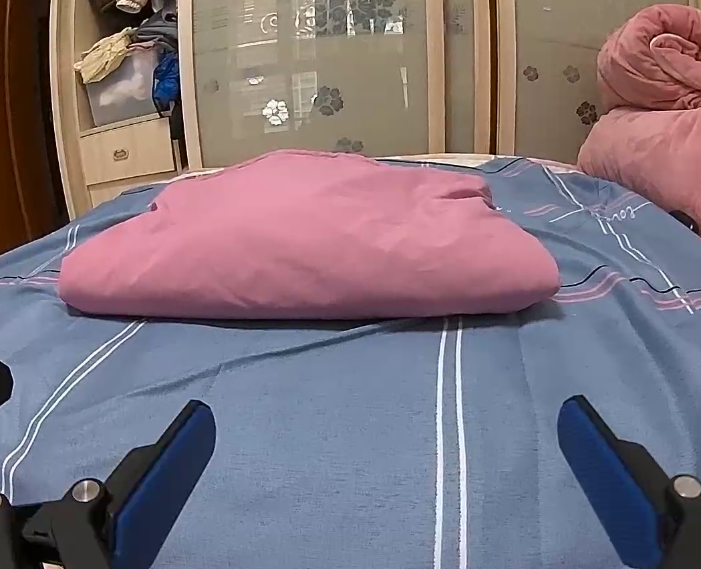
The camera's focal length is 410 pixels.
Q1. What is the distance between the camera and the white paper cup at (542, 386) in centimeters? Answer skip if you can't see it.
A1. skip

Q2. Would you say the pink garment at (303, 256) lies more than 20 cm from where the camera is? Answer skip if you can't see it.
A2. yes

